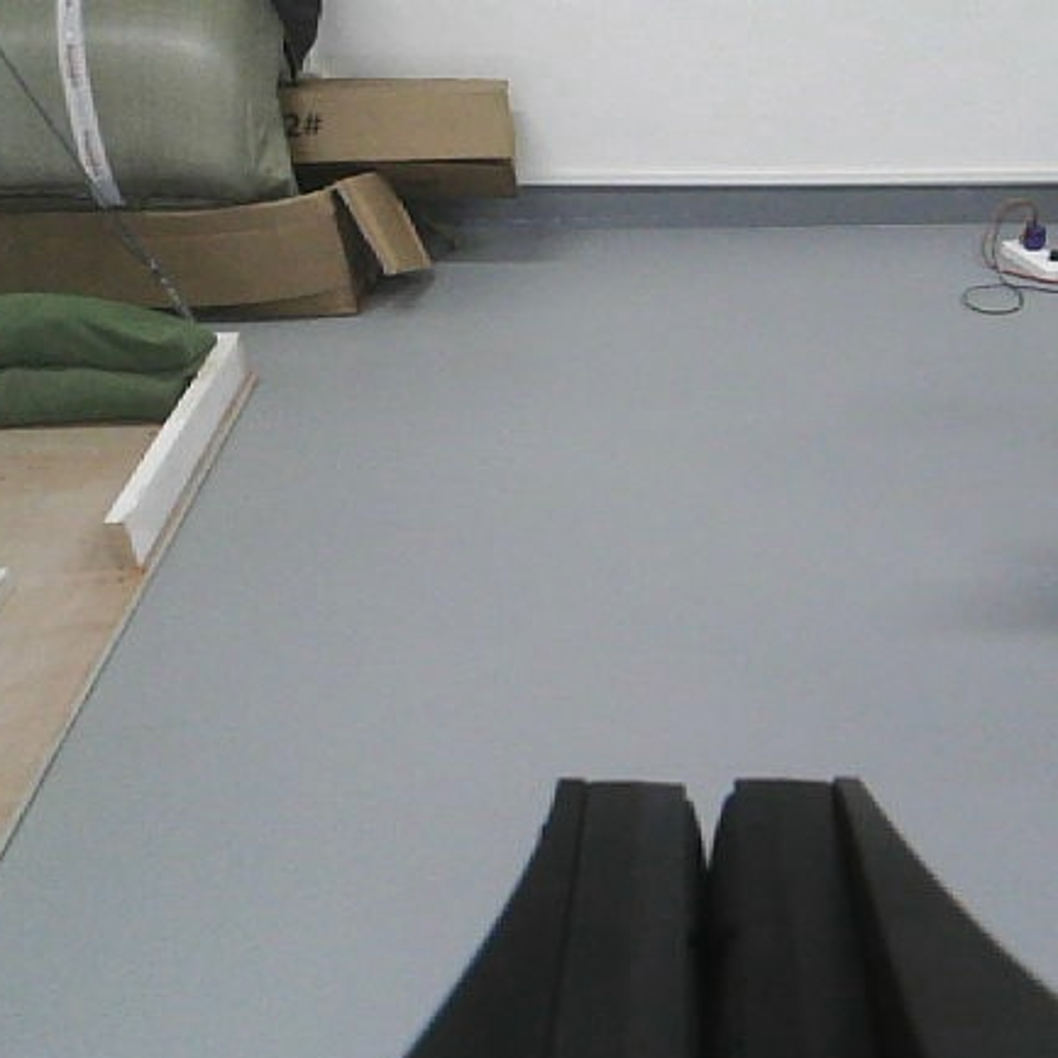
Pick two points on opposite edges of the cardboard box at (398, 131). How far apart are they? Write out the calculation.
Actual span ≈ 23.7 cm
Edges: (398, 79), (398, 189)
Apparent span = 189 − 79 = 110 px
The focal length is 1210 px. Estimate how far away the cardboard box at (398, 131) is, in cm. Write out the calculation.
Depth = focal length × actual span / apparent span = 1210 × 23.7 / 110 = 260.7 cm
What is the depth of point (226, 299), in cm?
248.4
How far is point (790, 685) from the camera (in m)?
1.565
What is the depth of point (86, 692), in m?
1.518
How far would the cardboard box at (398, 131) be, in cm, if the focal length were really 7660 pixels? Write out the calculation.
Depth = focal length × actual span / apparent span = 7660 × 23.7 / 110 = 1650.4 cm
